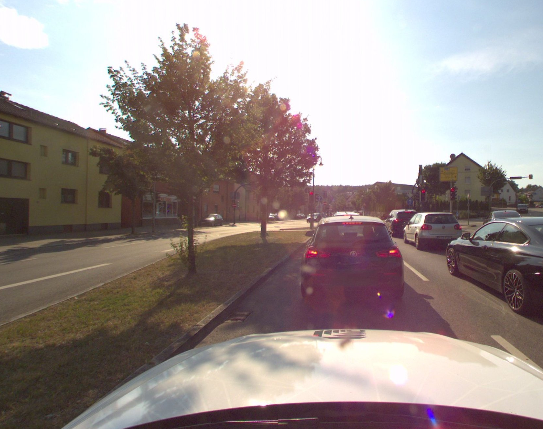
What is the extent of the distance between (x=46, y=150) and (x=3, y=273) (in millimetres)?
17168

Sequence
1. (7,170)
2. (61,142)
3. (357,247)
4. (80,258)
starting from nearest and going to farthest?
(357,247) < (80,258) < (7,170) < (61,142)

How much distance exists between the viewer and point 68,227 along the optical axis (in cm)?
2640

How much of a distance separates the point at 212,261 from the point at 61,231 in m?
20.4

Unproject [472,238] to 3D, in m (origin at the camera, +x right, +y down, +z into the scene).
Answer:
(4.17, 0.50, 5.89)

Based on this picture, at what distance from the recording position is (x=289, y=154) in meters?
15.6

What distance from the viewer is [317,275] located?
4.92 m

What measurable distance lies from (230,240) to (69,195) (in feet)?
55.0

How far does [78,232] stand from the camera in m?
26.5

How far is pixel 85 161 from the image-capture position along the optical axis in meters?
27.5

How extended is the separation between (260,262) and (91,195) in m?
23.4

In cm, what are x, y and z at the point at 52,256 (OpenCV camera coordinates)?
(-766, 151, 1354)

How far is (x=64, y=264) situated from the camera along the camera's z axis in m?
11.3

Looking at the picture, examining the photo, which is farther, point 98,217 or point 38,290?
point 98,217

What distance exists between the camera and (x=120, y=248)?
1604cm

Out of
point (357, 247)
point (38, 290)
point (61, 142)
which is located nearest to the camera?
point (357, 247)

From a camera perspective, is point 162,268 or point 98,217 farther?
point 98,217

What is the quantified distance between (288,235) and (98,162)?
13.7m

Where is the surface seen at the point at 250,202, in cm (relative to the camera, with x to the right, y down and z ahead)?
(-338, -245, 6643)

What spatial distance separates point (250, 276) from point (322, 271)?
8.58 ft

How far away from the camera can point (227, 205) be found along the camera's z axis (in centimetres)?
5658

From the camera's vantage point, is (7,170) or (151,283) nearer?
(151,283)

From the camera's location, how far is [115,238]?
74.7 ft
